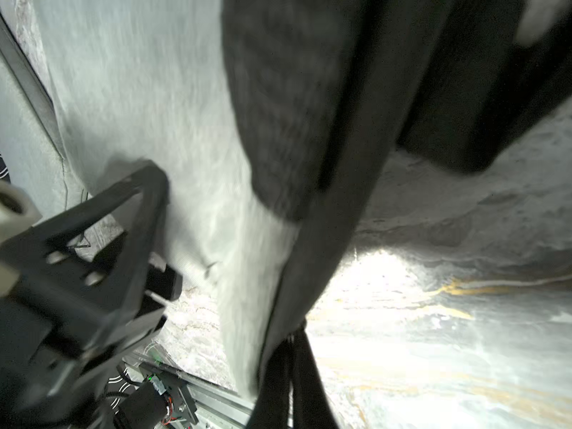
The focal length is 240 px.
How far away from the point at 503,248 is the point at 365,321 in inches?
2.93

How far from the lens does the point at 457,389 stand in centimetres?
11.3

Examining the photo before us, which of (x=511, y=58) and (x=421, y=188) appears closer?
(x=511, y=58)

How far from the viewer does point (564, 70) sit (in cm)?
6.3

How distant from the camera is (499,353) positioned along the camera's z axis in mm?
96

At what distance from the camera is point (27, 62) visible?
1.127 ft

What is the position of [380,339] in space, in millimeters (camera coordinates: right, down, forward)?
(52, 64, 130)

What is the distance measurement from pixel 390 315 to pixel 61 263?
0.560 feet

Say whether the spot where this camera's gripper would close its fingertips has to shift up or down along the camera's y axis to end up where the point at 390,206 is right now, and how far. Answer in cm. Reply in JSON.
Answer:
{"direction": "up", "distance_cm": 5.3}

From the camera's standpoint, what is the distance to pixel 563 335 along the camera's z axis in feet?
0.267

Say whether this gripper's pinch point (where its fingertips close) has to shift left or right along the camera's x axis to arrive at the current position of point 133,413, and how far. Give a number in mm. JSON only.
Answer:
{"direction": "left", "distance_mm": 235}

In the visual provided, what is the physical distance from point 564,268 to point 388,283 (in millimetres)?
60

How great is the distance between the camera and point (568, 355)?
0.082 metres

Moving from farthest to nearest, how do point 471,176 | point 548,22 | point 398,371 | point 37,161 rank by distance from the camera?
point 37,161
point 398,371
point 471,176
point 548,22

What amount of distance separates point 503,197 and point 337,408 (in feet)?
0.551

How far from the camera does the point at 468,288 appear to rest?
9.6cm

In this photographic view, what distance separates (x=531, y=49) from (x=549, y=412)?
126 mm

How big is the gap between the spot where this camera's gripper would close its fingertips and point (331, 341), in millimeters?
69

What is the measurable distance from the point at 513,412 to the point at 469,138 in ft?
0.366

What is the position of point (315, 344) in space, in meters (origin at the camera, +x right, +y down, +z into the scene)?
(0.020, 0.083, 0.165)

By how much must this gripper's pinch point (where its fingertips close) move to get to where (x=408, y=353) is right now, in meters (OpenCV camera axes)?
(0.059, 0.018, 0.028)

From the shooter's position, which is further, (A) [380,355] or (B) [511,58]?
(A) [380,355]

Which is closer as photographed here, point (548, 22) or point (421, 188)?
point (548, 22)

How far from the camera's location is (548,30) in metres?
0.062

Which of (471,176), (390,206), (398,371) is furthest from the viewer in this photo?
(398,371)

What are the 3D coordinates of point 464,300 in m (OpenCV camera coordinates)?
(0.075, 0.034, 0.098)

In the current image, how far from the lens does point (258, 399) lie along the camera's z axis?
65 millimetres
